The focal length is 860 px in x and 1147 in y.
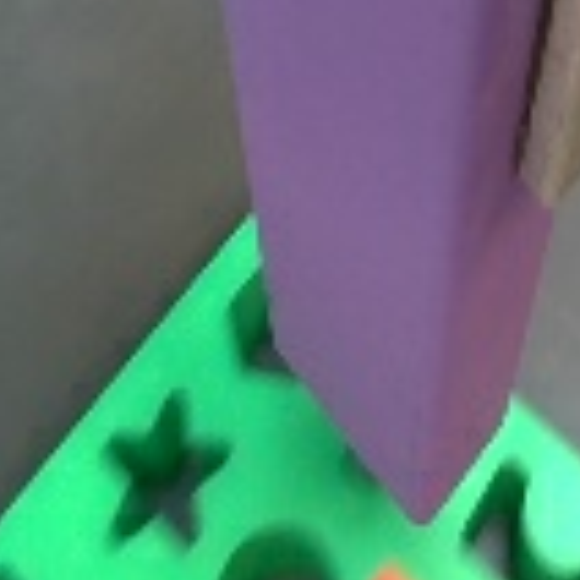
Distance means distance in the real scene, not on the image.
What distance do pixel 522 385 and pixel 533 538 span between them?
0.303 ft

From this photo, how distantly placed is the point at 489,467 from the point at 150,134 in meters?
0.208

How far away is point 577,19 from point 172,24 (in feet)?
1.154

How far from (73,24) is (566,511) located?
28.4 centimetres

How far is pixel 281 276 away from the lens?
9.00 inches

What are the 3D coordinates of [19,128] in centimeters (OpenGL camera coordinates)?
(-12.7, 5.8, -41.2)

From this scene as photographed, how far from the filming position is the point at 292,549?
39.0 centimetres

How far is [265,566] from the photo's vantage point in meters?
0.399

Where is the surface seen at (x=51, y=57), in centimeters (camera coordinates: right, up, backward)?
(-11.4, 8.4, -41.6)

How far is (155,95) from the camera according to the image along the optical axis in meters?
0.441

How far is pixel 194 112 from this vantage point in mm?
451

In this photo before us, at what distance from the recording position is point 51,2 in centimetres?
41.3

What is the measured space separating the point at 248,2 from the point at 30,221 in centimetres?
28.2

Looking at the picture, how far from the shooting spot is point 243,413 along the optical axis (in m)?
0.397

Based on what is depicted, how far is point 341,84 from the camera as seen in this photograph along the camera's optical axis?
0.150 metres

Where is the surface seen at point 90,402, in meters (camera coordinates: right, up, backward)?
(-0.098, -0.041, -0.442)

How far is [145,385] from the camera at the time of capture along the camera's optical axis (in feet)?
1.332
